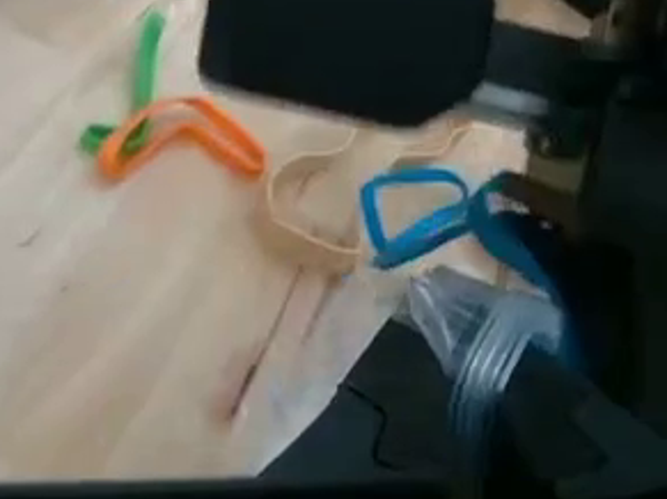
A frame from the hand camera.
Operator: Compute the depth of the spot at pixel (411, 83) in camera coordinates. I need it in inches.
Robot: About 3.9 in.
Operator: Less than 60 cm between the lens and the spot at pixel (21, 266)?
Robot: yes
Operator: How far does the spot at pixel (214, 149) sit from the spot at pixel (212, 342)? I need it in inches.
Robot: 3.3 in
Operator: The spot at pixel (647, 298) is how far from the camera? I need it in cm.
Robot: Its depth is about 11.5 cm.
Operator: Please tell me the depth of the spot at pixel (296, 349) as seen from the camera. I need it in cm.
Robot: Roughly 27.4 cm from the viewpoint.
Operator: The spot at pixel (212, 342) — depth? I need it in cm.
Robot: It's roughly 26.0 cm from the lens.
